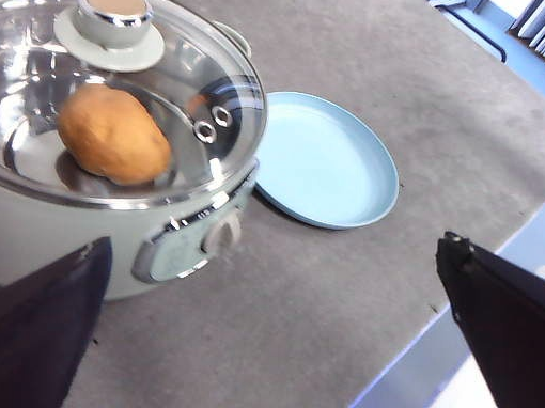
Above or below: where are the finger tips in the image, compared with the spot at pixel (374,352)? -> The finger tips appear above the spot at pixel (374,352) in the image.
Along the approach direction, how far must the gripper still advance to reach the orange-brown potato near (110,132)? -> About 22.5 cm.
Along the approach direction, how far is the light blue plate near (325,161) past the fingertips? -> Close to 41.6 cm.
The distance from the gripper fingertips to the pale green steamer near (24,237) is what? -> Distance is 21.8 cm.
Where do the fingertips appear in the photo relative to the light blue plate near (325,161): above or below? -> In the photo, the fingertips are below the light blue plate near (325,161).
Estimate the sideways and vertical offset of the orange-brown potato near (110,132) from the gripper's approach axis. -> Move 12.3 cm to the left and 4.0 cm down.
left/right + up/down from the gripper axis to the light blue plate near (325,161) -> In the gripper's own frame, pointing the fingers straight at the light blue plate near (325,161) calls for a shift of 5.7 cm to the right and 13.9 cm down.
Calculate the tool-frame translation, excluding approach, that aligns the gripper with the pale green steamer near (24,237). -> The sideways and vertical offset from the gripper's axis to the pale green steamer near (24,237) is 15.0 cm to the left and 7.7 cm down.
